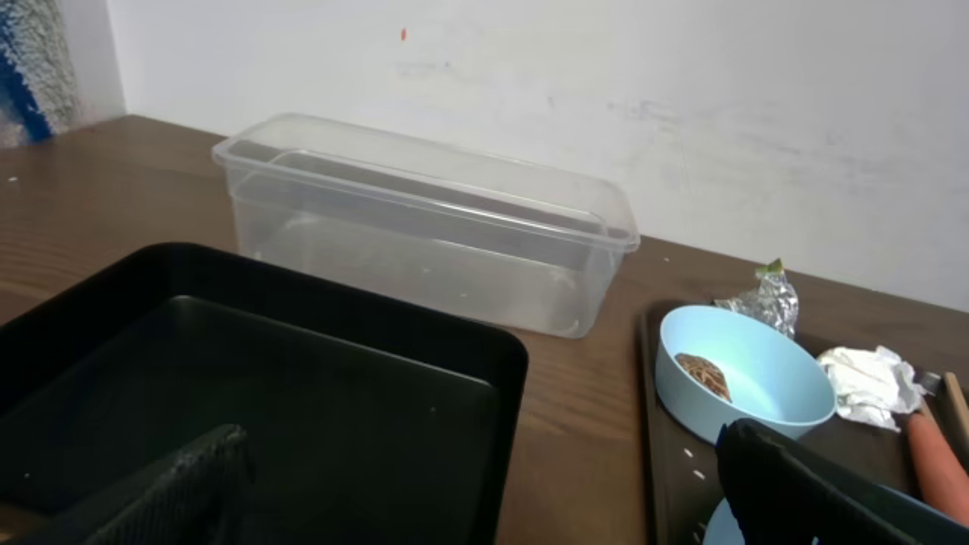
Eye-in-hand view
In the left-right direction, how far is the small light blue dish at (782, 392) from the fingers?
Answer:
right: 21.6 centimetres
From the fingertips, how would one move along the gripper's axes to arrive at the brown serving tray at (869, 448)?
Answer:
right: 27.6 centimetres, down: 19.7 centimetres, forward: 19.0 centimetres
How much must you move, and which ways, to put your fingers on the carrot?
Answer:
right: 29.0 centimetres, down: 18.2 centimetres, forward: 15.1 centimetres
if the hand moves 9.9 centimetres straight ahead, does it still fall short of the small light blue dish at (782, 392)
Answer:
yes
